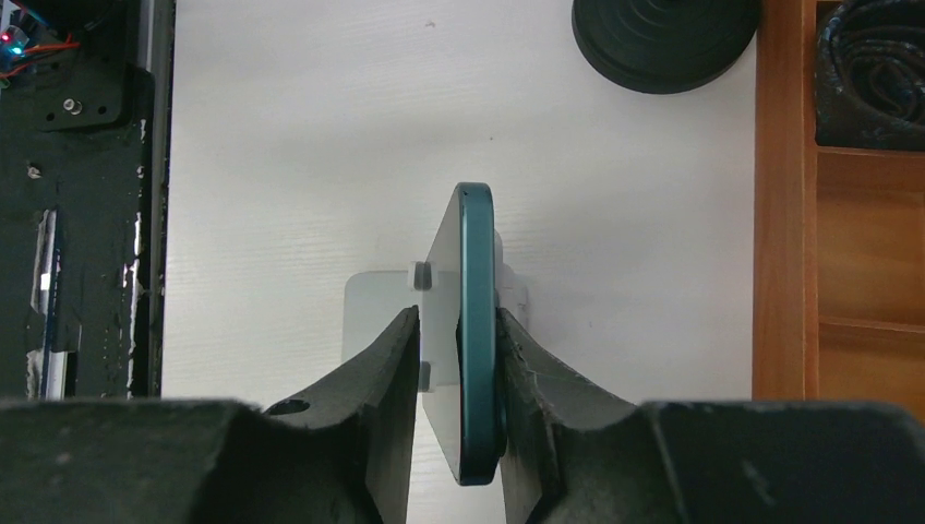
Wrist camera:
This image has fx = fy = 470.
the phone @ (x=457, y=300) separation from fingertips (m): 0.04
